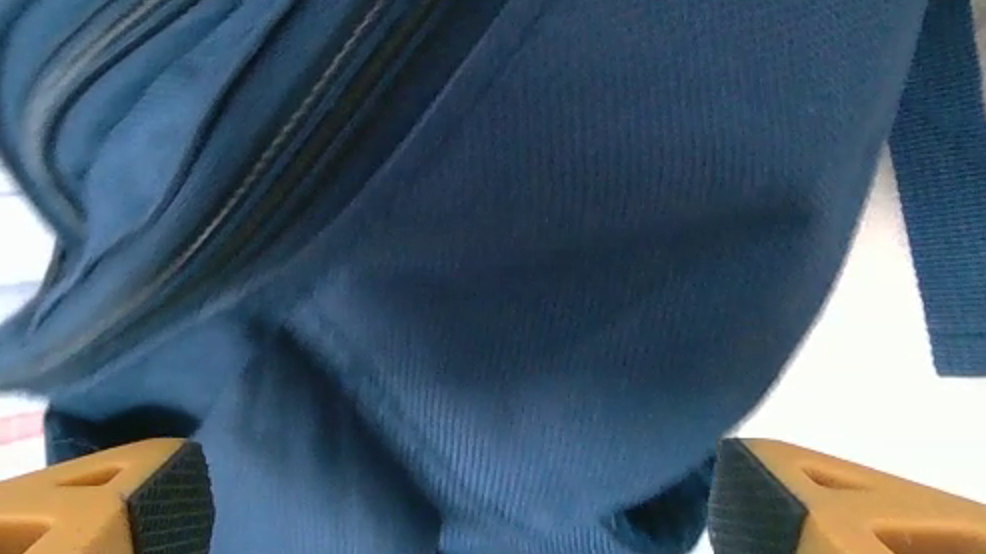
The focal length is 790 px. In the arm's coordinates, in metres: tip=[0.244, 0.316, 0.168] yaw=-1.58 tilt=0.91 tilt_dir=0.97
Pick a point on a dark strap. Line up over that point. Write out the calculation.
Dark strap: at (971, 199)
Going straight down, the gripper lands at: (585, 434)
Error right in the image ≈ 0.016 m
Error up in the image ≈ 0.032 m
Image right, in the arm's axes = (cos(yaw), sin(yaw)) = (cos(-1.58), sin(-1.58)) = (-0.009, -1.000)
Image up, in the arm's axes = (-sin(yaw), cos(yaw)) = (1.000, -0.009)
Move = error right × image right + error up × image up = 0.016 × (-0.009, -1.000) + 0.032 × (1.000, -0.009) = (0.032, -0.016) m
Target = tip + move = (0.244, 0.316) + (0.032, -0.016) = (0.276, 0.300) m
Length of the move = √(0.032² + (-0.016)²) = 0.036 m
Lined up before the move (within 0.02 m)? 0.036 ≥ 0.02, so no
